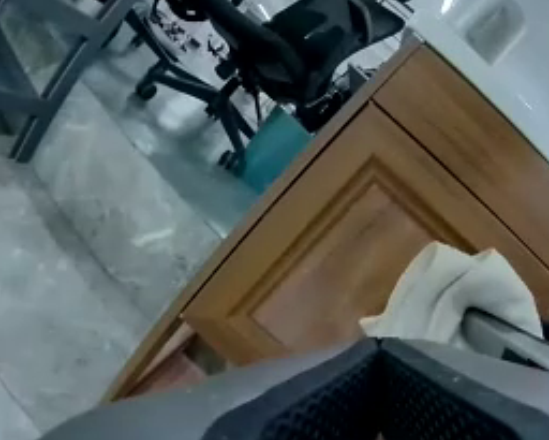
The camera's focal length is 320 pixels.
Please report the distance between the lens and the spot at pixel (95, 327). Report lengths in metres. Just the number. 0.733
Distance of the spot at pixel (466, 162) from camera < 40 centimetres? yes
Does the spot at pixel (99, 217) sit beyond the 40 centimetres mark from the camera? yes
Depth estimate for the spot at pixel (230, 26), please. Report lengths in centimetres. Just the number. 104.3
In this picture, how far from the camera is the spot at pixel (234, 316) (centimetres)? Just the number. 33.1
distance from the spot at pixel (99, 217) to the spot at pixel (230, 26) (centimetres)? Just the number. 73.9
